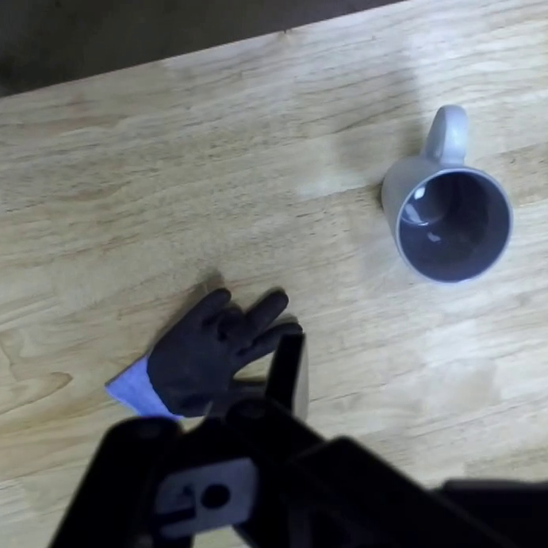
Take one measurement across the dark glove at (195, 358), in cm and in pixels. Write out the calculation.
Real span ~ 12.5 cm
Edges: (149, 379), (270, 325)
Span in pixels = sqrt((270 - 149)**2 + (379 - 325)**2) = 133 px
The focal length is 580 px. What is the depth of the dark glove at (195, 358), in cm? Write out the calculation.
Depth = focal length * real span / span in pixels = 580 * 12.5 / 133 = 54.5 cm
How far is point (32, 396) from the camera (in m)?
0.556
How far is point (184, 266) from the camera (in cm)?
52.7
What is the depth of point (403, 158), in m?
0.509
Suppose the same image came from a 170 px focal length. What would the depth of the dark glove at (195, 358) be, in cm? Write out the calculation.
Depth = focal length * real span / span in pixels = 170 * 12.5 / 133 = 16.0 cm
